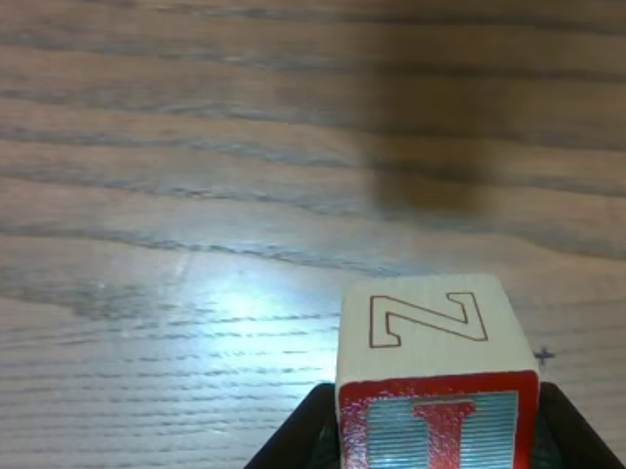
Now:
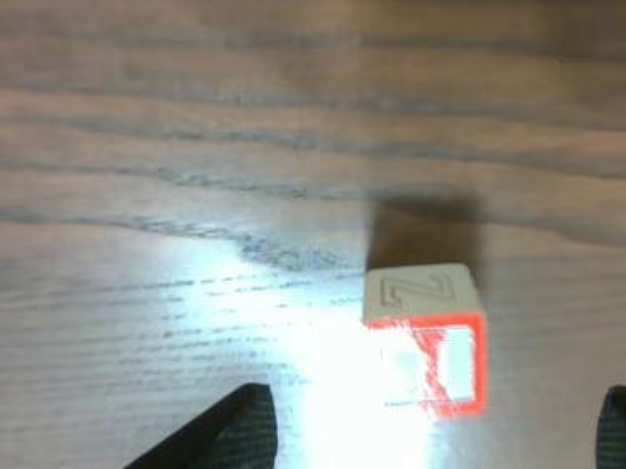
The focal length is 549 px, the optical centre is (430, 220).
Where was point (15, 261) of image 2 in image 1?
[145, 288]
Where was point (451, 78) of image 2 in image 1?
[603, 112]
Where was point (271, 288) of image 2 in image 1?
hidden
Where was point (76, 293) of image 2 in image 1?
[202, 323]
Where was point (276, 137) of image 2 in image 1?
[423, 167]
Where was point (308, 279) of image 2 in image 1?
hidden
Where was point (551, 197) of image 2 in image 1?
out of view
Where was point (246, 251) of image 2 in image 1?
hidden
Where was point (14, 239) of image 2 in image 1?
[146, 265]
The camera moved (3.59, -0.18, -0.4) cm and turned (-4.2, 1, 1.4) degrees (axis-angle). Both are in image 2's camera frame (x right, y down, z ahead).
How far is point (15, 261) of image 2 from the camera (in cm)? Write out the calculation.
Same point in image 1: (145, 288)
Lens distortion: small
Without the rotation = (145, 288) rotated by (4.2, -1, -1.4) degrees = (136, 255)
Disparity in x = 136 − 15 = 121 px
Pixels from centre = 136 − 430 = -294 px
Depth = (focal length × move right − pixels from centre × move ahead) / disparity = (549 × 3.59 − (-294) × (-0.4)) / 121 = (1970.91 − 117.6) / 121 = 1853.31 / 121 = 15.3 cm
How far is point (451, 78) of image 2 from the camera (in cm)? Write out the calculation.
Same point in image 1: (603, 112)
Lens distortion: small
Without the rotation = (603, 112) rotated by (4.2, -1, -1.4) degrees = (592, 66)
Disparity in x = 592 − 451 = 141 px
Pixels from centre = 592 − 430 = 162 px
Depth = (focal length × move right − pixels from centre × move ahead) / disparity = (549 × 3.59 − 162 × (-0.4)) / 141 = (1970.91 − (-64.8)) / 141 = 2035.71 / 141 = 14.4 cm
